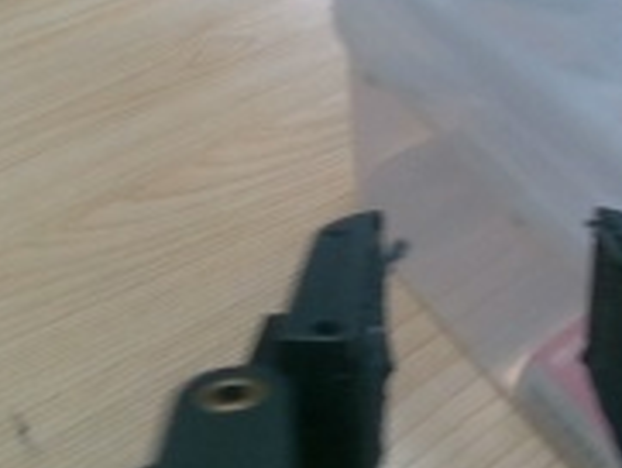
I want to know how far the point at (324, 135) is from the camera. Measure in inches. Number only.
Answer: 11.8
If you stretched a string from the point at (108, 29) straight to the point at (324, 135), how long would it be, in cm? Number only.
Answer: 11.4
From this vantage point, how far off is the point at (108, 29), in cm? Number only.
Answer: 34.0
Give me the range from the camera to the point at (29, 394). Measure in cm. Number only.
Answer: 24.3
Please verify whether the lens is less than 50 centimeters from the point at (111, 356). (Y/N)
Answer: Y
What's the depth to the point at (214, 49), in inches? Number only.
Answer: 13.1
